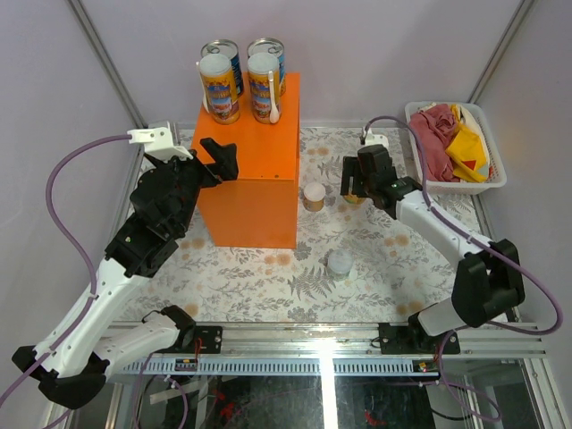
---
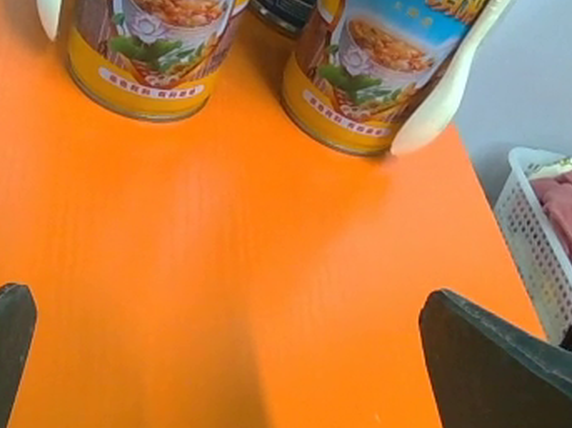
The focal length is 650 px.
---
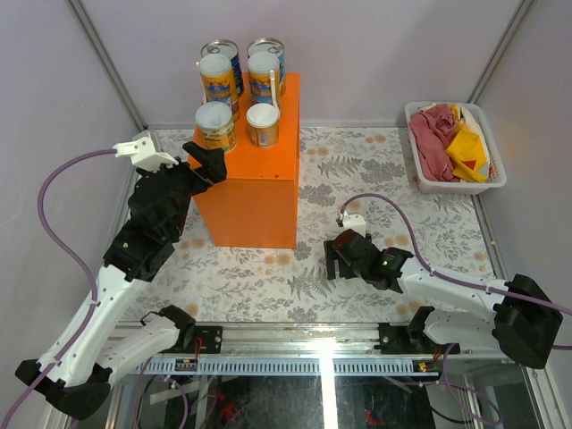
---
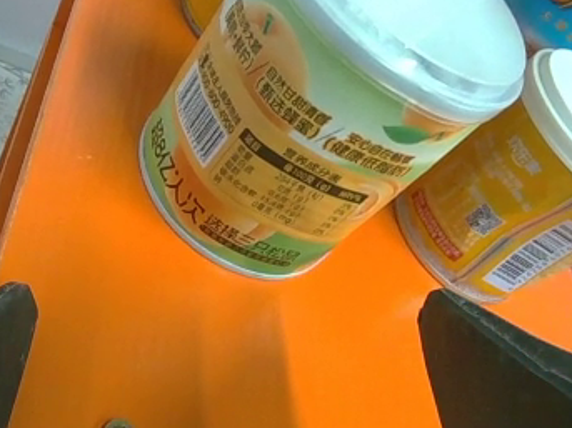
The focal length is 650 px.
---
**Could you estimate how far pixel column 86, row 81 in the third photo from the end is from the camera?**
Close to 25 cm.

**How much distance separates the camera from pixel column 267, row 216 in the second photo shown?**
25 cm or so.

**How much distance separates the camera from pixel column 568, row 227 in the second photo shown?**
75 cm or so.

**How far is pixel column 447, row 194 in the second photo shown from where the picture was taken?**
Pixel column 447, row 194 in the second photo shown sits about 31 cm away.

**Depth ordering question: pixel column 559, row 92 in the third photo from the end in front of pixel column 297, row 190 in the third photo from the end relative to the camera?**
no

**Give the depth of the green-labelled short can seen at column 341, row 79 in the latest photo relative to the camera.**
About 14 cm.

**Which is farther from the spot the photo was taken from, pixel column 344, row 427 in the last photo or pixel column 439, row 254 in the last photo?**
My answer is pixel column 439, row 254 in the last photo.

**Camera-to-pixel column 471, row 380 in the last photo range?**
I'd estimate 12 cm.

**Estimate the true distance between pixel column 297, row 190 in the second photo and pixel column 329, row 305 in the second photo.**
It's about 6 cm.

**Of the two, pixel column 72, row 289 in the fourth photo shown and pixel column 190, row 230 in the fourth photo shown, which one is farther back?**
My answer is pixel column 190, row 230 in the fourth photo shown.

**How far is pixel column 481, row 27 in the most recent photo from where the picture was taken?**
That's 16 cm.

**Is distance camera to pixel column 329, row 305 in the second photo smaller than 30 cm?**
yes

